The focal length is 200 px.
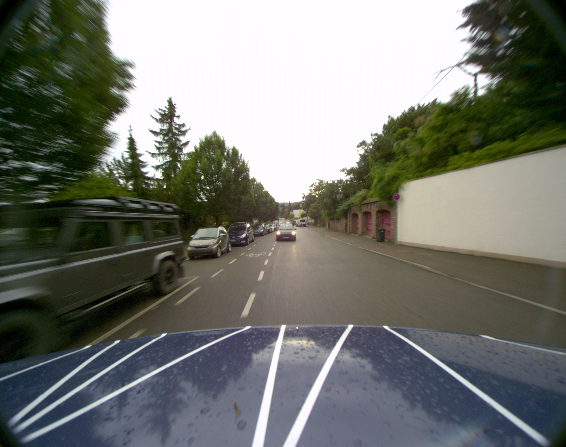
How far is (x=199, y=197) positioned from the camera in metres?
16.1

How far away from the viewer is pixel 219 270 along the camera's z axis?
24.7 ft

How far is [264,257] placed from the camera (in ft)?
32.2

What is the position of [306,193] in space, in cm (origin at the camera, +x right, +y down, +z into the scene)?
(673, -967, 5990)

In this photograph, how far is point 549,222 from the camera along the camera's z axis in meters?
5.17

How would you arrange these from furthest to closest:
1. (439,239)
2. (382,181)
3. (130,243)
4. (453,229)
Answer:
(382,181) > (439,239) > (453,229) > (130,243)

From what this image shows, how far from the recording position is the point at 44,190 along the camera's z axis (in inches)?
142

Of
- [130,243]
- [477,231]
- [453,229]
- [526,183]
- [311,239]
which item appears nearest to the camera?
[130,243]

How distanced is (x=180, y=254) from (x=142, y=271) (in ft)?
4.89

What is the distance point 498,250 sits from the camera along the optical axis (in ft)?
21.1

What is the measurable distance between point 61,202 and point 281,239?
13117 mm

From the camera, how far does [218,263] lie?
8853 mm

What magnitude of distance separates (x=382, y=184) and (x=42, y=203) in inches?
566

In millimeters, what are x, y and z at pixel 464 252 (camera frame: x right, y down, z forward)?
(6914, 1038, 7620)

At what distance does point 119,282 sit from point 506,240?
10.2 m

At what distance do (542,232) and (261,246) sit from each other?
1233 cm

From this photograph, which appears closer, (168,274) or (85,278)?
(85,278)

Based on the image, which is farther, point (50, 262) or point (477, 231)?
point (477, 231)

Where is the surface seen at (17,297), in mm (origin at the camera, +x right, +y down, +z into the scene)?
(-2884, 772, 2147)

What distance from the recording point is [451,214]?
8192 mm

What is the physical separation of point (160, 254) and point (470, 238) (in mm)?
10165

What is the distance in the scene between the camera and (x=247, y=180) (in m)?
17.1

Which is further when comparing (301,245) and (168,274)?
(301,245)
